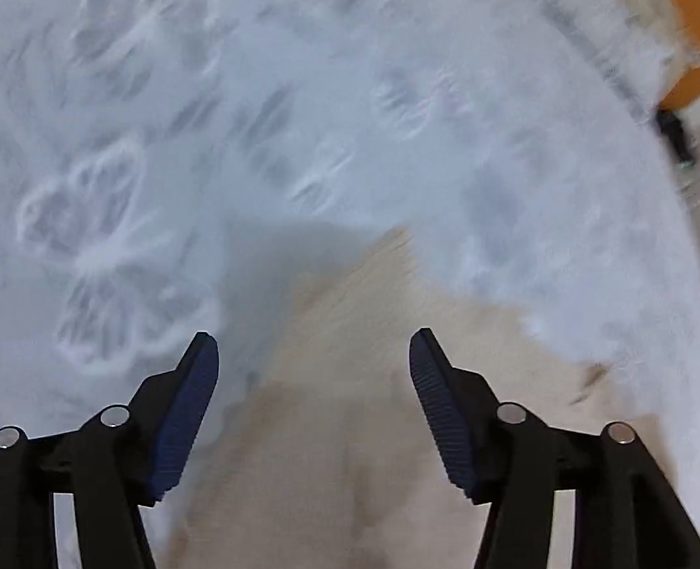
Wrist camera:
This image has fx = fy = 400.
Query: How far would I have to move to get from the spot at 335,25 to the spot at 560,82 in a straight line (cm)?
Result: around 57.6 centimetres
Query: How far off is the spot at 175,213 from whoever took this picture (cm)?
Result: around 18.7 centimetres
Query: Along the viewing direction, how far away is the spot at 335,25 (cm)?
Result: around 31.6 centimetres
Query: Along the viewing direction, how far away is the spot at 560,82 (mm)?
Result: around 646 millimetres
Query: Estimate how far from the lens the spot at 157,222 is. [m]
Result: around 0.181 metres
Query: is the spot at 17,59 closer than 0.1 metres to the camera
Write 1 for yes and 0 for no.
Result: 0
